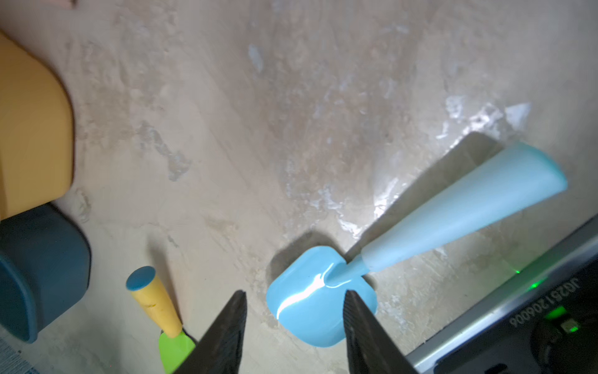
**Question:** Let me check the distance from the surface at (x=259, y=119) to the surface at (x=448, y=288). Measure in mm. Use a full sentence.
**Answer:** In the real scene, the surface at (x=259, y=119) and the surface at (x=448, y=288) are separated by 174 mm, point to point.

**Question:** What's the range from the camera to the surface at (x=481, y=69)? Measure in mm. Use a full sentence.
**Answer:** The surface at (x=481, y=69) has a depth from the camera of 108 mm.

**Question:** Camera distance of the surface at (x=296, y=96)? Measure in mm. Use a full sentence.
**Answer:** From the look of it, the surface at (x=296, y=96) is 141 mm from the camera.

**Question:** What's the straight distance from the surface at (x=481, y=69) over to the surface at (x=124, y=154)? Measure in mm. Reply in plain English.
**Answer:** Straight-line distance, the surface at (x=481, y=69) to the surface at (x=124, y=154): 284 mm.

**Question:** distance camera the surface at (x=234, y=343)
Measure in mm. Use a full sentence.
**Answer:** From the viewpoint of this photo, the surface at (x=234, y=343) is 76 mm away.

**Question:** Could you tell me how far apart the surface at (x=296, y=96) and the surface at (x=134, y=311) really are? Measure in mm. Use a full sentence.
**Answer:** The distance of the surface at (x=296, y=96) from the surface at (x=134, y=311) is about 360 mm.

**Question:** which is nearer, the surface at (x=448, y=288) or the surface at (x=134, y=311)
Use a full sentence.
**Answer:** In the depth comparison of the surface at (x=448, y=288) and the surface at (x=134, y=311), the closer one is the surface at (x=448, y=288).

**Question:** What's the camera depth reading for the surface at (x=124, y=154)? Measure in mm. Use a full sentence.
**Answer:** The surface at (x=124, y=154) sits 207 mm from the camera.

